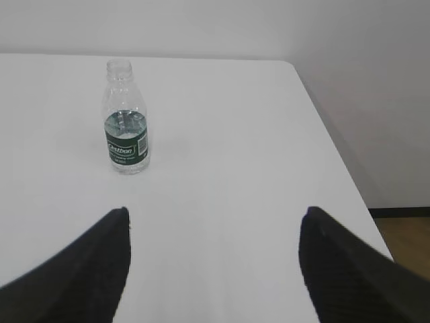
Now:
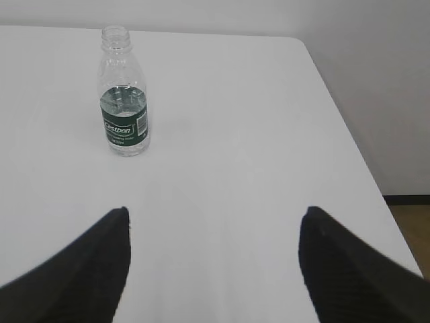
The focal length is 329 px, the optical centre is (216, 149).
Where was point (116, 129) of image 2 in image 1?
[119, 150]
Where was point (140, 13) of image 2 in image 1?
[140, 41]
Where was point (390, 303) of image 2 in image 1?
on the gripper
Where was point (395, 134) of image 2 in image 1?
[385, 149]
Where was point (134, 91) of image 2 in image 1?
[135, 116]
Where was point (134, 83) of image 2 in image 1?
[136, 109]
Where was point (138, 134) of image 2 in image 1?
[139, 154]
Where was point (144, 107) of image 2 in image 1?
[145, 129]
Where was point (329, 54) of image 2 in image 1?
[318, 75]
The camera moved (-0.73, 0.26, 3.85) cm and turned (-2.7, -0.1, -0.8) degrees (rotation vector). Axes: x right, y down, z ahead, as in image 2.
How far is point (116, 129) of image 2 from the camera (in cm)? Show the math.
Match in image 1: (119, 150)
Lens distortion: small
With the camera's turn undone = (119, 150) rotated by (2.7, 0.1, 0.8) degrees = (120, 133)
Shift in x = 120 - 116 = 4 px, too small to triangulate
Depth ≈ 40.9 cm
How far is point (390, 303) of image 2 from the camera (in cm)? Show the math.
Match in image 1: it moves with the camera, so can't triangulate
Depth ≈ 6.5 cm
